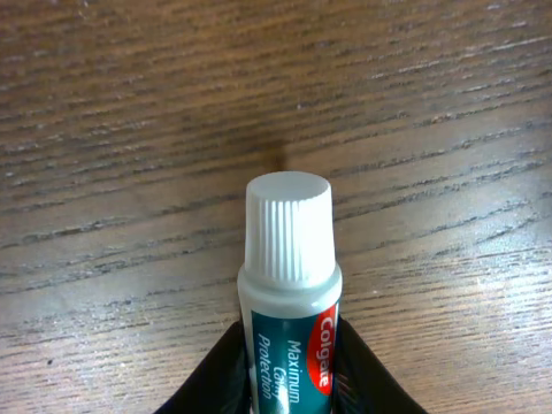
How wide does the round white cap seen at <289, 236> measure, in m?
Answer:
0.016 metres
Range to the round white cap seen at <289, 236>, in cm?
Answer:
6.6 centimetres
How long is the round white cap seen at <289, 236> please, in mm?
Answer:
23 millimetres
